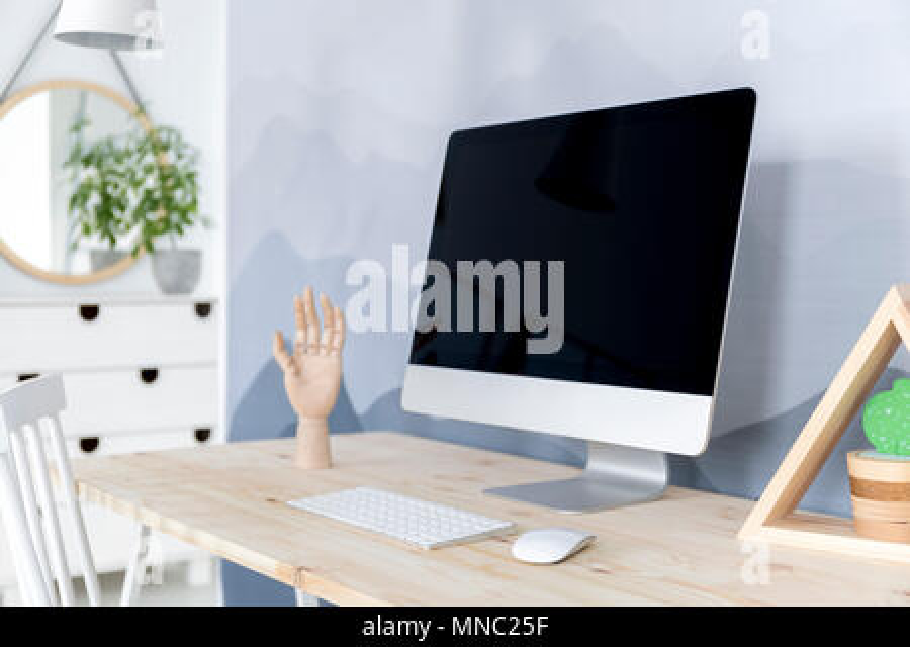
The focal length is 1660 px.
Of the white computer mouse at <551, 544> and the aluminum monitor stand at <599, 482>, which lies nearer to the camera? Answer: The white computer mouse sits closer.
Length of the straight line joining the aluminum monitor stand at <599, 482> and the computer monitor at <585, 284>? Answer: 0.26 metres or so.
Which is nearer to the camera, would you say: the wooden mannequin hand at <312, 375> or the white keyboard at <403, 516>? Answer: The nearer one is the white keyboard.
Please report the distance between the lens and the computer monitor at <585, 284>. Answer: The depth is 2.09 metres.
